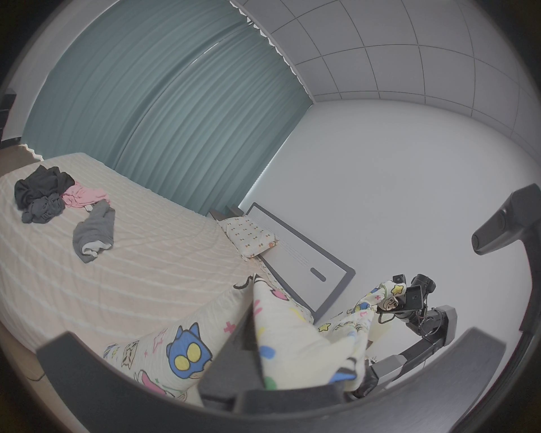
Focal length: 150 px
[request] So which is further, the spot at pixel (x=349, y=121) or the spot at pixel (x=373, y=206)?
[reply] the spot at pixel (x=349, y=121)
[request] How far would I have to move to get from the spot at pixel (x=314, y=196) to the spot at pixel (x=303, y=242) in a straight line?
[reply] Approximately 0.48 metres.
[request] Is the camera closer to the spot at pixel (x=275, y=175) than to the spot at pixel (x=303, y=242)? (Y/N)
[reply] N
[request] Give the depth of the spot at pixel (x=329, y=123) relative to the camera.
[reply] Roughly 1.69 metres.
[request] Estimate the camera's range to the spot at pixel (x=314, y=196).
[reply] I'd estimate 1.41 metres.
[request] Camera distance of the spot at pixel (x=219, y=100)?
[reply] Maybe 1.41 metres.
